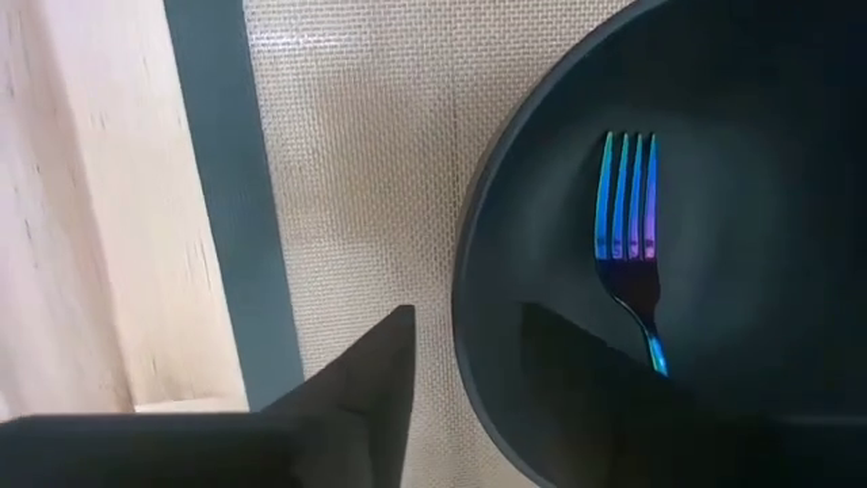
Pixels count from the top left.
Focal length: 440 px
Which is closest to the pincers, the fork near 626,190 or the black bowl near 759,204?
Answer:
fork
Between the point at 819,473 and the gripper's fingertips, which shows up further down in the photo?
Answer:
the point at 819,473
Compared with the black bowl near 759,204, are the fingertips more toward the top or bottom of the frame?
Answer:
bottom
